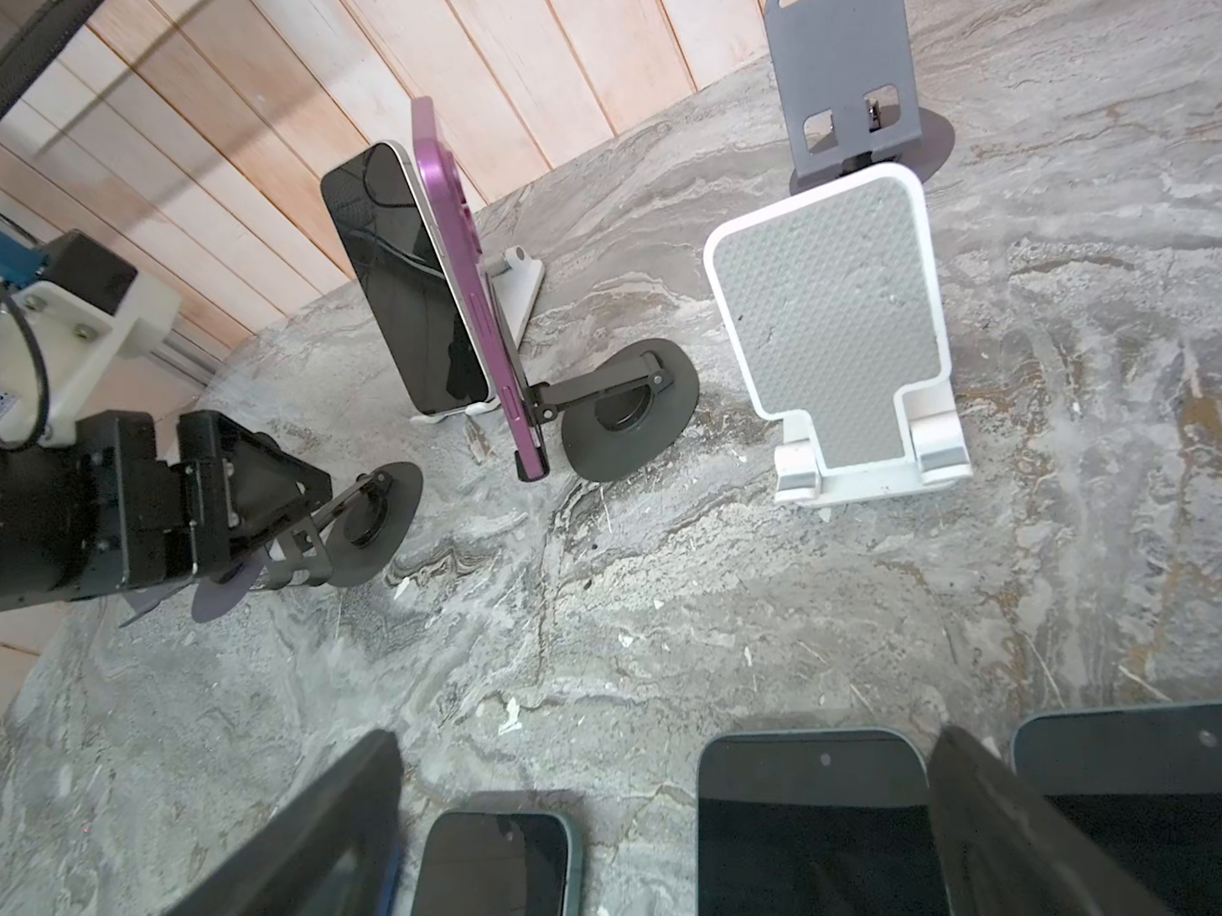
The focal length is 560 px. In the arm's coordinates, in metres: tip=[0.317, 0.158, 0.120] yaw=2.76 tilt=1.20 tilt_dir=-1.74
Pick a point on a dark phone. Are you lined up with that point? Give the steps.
Dark phone: at (815, 851)
Going straight down, the gripper lands at: (822, 823)
Gap right in the picture ≈ -0.003 m
Gap up in the picture ≈ -0.007 m
Picture right, in the arm's axes = (cos(yaw), sin(yaw)) = (cos(2.76), sin(2.76)) = (-0.928, 0.372)
Picture up, in the arm's axes = (-sin(yaw), cos(yaw)) = (-0.372, -0.928)
Move = gap right × picture right + gap up × picture up = -0.003 × (-0.928, 0.372) + (-0.007) × (-0.372, -0.928) = (0.005, 0.005) m
Target = tip + move = (0.317, 0.158) + (0.005, 0.005) = (0.322, 0.163) m
Distance to move = √(0.005² + 0.005²) = 0.007 m
Lined up (within 0.02 m)? 0.007 < 0.02, so yes
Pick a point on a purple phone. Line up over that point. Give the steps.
Purple phone: at (453, 230)
Going straight down, the gripper lands at: (822, 823)
Gap right in the picture ≈ -0.059 m
Gap up in the picture ≈ 0.151 m
Picture right, in the arm's axes = (cos(yaw), sin(yaw)) = (cos(2.76), sin(2.76)) = (-0.928, 0.372)
Picture up, in the arm's axes = (-sin(yaw), cos(yaw)) = (-0.372, -0.928)
Move = gap right × picture right + gap up × picture up = -0.059 × (-0.928, 0.372) + 0.151 × (-0.372, -0.928) = (-0.001, -0.162) m
Target = tip + move = (0.317, 0.158) + (-0.001, -0.162) = (0.316, -0.004) m
Distance to move = √((-0.001)² + (-0.162)²) = 0.162 m
Lined up already (within 0.02 m)? 0.162 ≥ 0.02, so no
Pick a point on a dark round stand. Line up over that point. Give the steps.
Dark round stand: at (620, 429)
Going straight down, the gripper lands at: (822, 823)
Gap right in the picture ≈ -0.077 m
Gap up in the picture ≈ 0.170 m
Picture right, in the arm's axes = (cos(yaw), sin(yaw)) = (cos(2.76), sin(2.76)) = (-0.928, 0.372)
Picture up, in the arm's axes = (-sin(yaw), cos(yaw)) = (-0.372, -0.928)
Move = gap right × picture right + gap up × picture up = -0.077 × (-0.928, 0.372) + 0.170 × (-0.372, -0.928) = (0.008, -0.186) m
Target = tip + move = (0.317, 0.158) + (0.008, -0.186) = (0.325, -0.028) m
Distance to move = √(0.008² + (-0.186)²) = 0.186 m
Lined up already (within 0.02 m)? 0.186 ≥ 0.02, so no
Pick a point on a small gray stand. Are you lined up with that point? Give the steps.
Small gray stand: at (838, 23)
Going straight down, the gripper lands at: (822, 823)
Gap right in the picture ≈ 0.082 m
Gap up in the picture ≈ 0.272 m
Picture right, in the arm's axes = (cos(yaw), sin(yaw)) = (cos(2.76), sin(2.76)) = (-0.928, 0.372)
Picture up, in the arm's axes = (-sin(yaw), cos(yaw)) = (-0.372, -0.928)
Move = gap right × picture right + gap up × picture up = 0.082 × (-0.928, 0.372) + 0.272 × (-0.372, -0.928) = (-0.177, -0.222) m
Target = tip + move = (0.317, 0.158) + (-0.177, -0.222) = (0.140, -0.064) m
Distance to move = √((-0.177)² + (-0.222)²) = 0.284 m
Lined up (within 0.02 m)? 0.284 ≥ 0.02, so no
